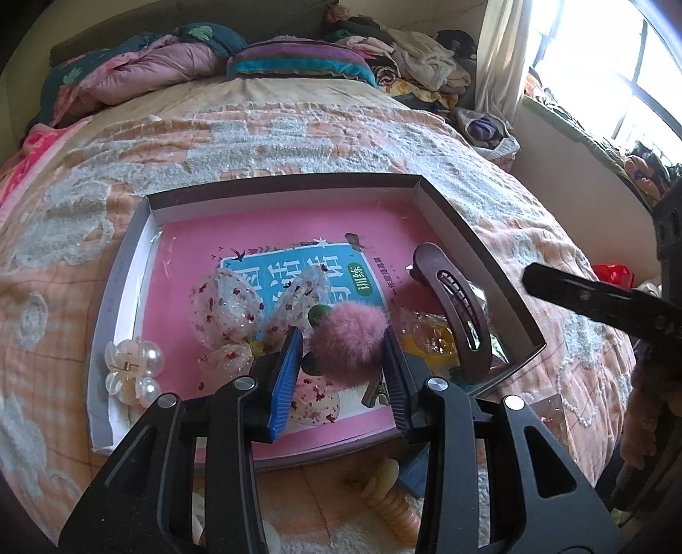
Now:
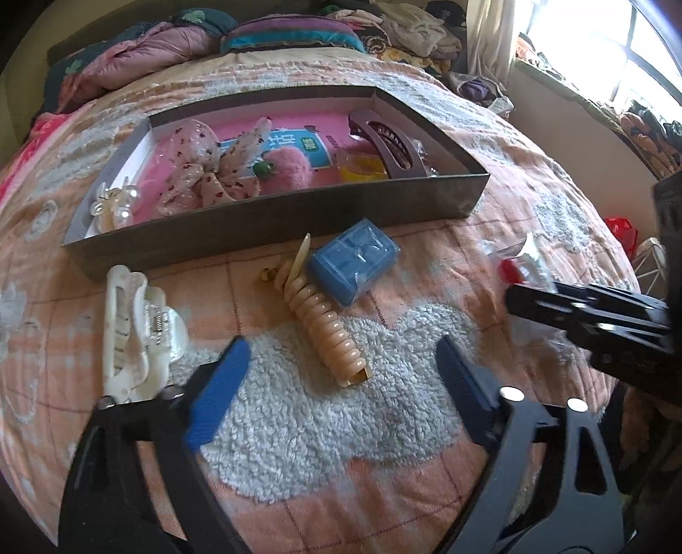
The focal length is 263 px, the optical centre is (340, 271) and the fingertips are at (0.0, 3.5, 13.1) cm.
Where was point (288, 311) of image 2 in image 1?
[372, 508]
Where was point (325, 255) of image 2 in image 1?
[416, 480]
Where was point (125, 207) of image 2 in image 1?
[148, 376]
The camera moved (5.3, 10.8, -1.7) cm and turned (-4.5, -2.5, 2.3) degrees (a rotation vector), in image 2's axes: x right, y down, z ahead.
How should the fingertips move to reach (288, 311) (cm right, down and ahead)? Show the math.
Match in image 1: (372, 508)
Lens distortion: too large to triangulate
Depth by eye: about 13.5 cm
Right of the camera = (x - centre x) * depth / focal length = (288 - 340) * 13.5 / 263 = -2.7 cm
Down from the camera = (y - centre y) * depth / focal length = (311 - 271) * 13.5 / 263 = 2.1 cm
Offset = (right, down, depth) - fingertips = (-2.7, 2.1, 13.5) - (0.0, 3.5, 13.1) = (-2.7, -1.4, 0.4) cm
If I closed now, would that point be between the fingertips? maybe
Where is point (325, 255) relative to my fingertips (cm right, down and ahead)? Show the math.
Match in image 1: (416, 480)
Lens distortion: too large to triangulate
Depth by eye: about 12.9 cm
Right of the camera = (x - centre x) * depth / focal length = (325 - 340) * 12.9 / 263 = -0.7 cm
Down from the camera = (y - centre y) * depth / focal length = (255 - 271) * 12.9 / 263 = -0.8 cm
Offset = (right, down, depth) - fingertips = (-0.7, -0.8, 12.9) - (0.0, 3.5, 13.1) = (-0.7, -4.3, -0.2) cm
If I closed now, would that point be between the fingertips? no
